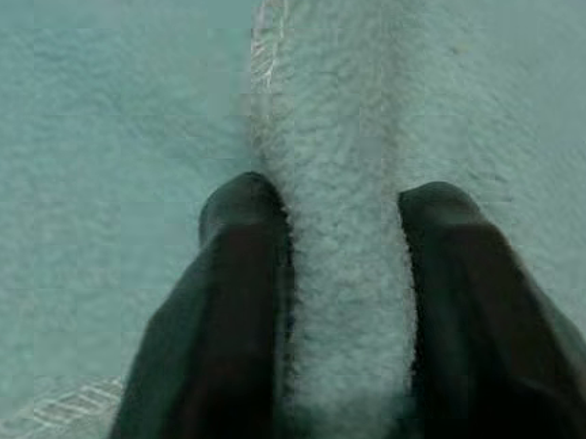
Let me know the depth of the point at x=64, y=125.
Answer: The depth is 9.9 centimetres.
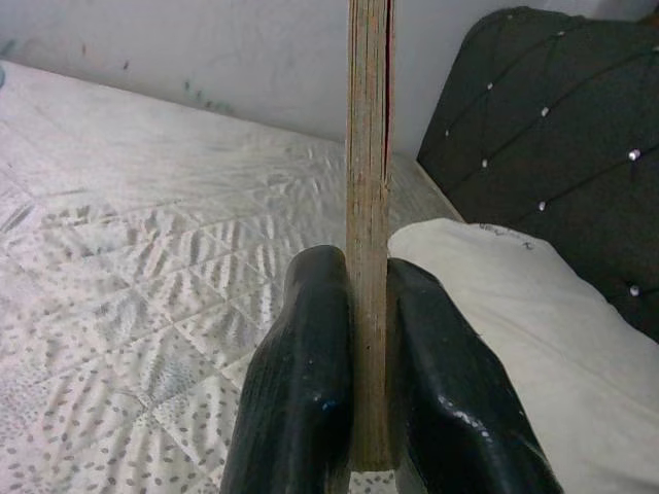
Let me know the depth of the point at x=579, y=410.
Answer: The depth is 47.8 centimetres.
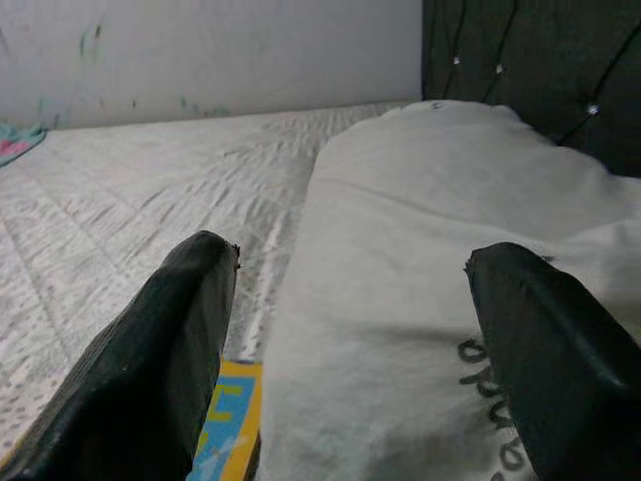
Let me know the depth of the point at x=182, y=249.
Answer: The depth is 8.7 centimetres.
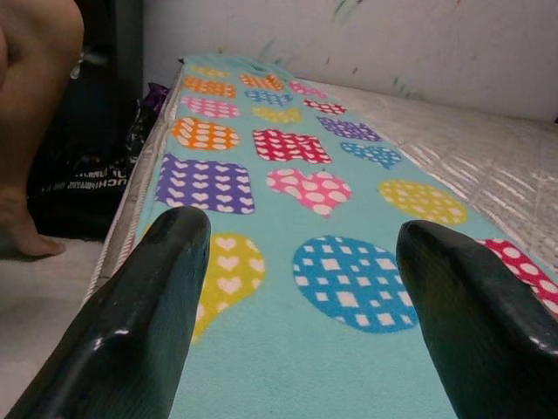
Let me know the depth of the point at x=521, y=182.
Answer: The depth is 74.9 centimetres.
